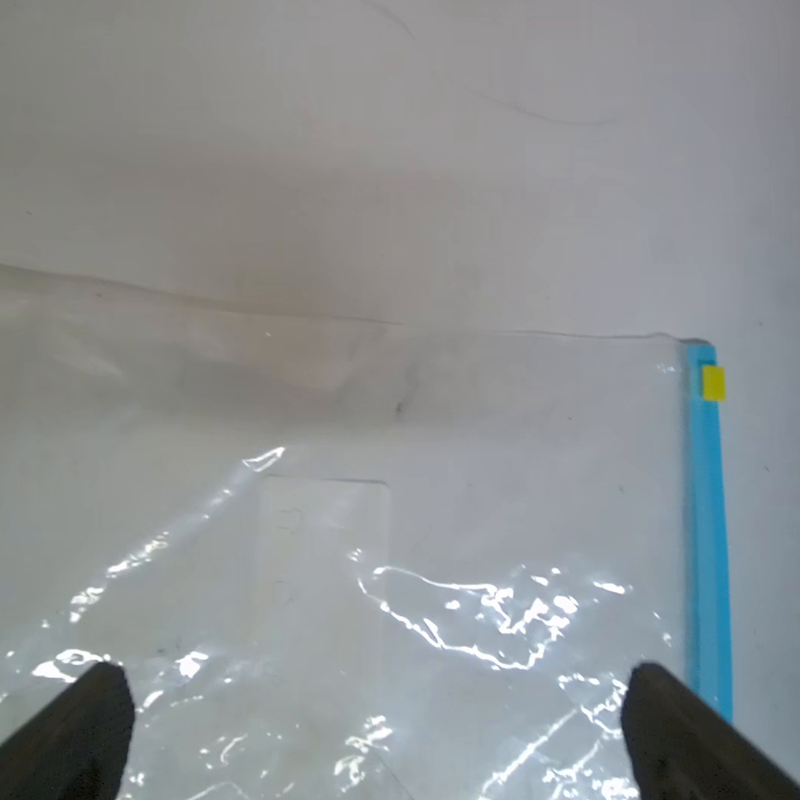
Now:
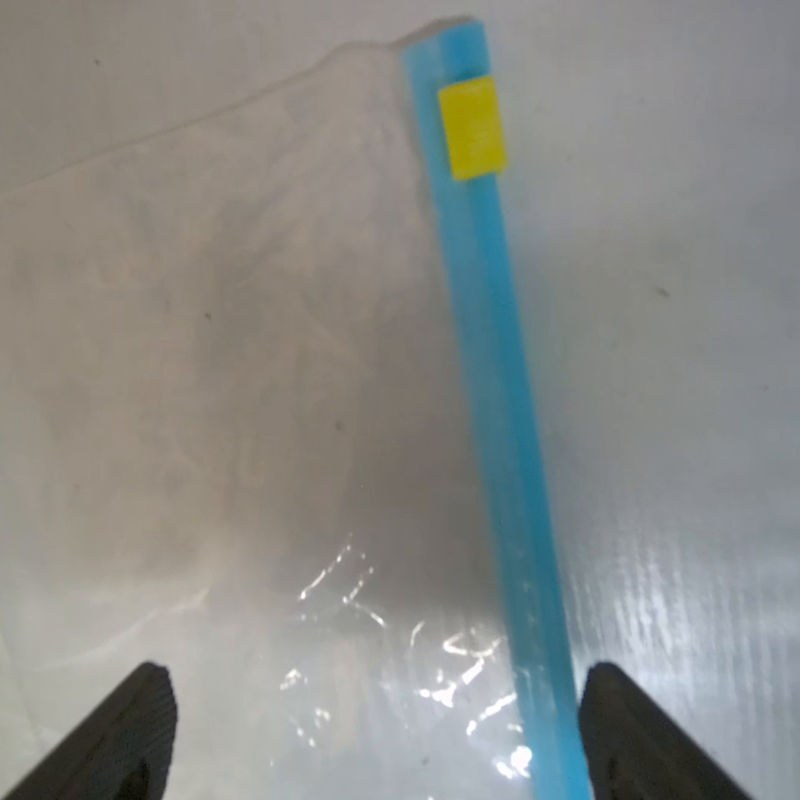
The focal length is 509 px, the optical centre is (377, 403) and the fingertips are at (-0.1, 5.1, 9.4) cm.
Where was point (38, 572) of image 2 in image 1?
[426, 530]
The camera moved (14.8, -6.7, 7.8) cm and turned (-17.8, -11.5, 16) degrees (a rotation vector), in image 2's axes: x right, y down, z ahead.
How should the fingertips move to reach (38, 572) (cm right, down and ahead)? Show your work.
Same point in image 1: (426, 530)
Lens distortion: small
Without the rotation = (426, 530) rotated by (17.8, 11.5, -16) degrees = (542, 339)
Disparity in x = 542 - 38 = 504 px
Pixels from centre = 542 - 377 = 165 px
Depth = (focal length * move right - pixels from centre * move ahead) / disparity = (509 * 14.8 - 165 * 7.8) / 504 = (7533.2 - 1287) / 504 = 6246.2 / 504 = 12.4 cm
Right of the camera ~ -8.3 cm
Down from the camera ~ 3.8 cm
Offset = (right, down, depth) - fingertips = (-8.3, 3.8, 12.4) - (-0.1, 5.1, 9.4) = (-8.2, -1.3, 3.0) cm
Between the fingers? no
